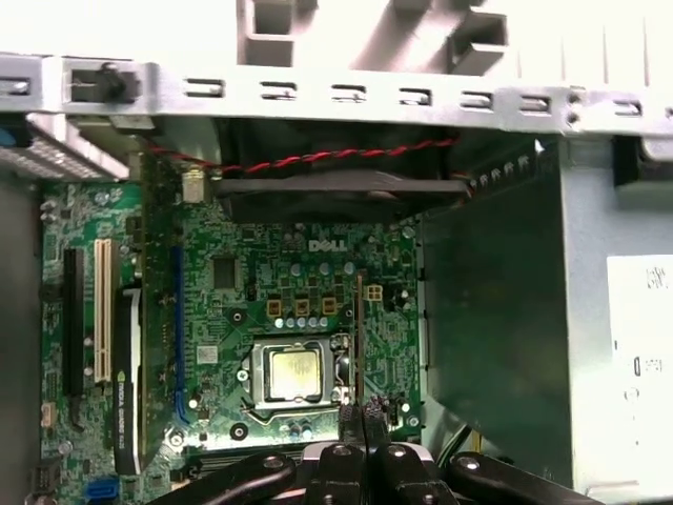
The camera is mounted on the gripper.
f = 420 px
deeper object, point 431,56 vs point 400,460: point 431,56
depth at point 230,277 (mm): 275
nearer item, point 644,190 vs point 90,412: point 644,190
estimated depth of point 546,390 (mm): 169
3D distance between point 90,412 and point 644,190 (mm): 316
point 554,426 z-depth (mm): 165
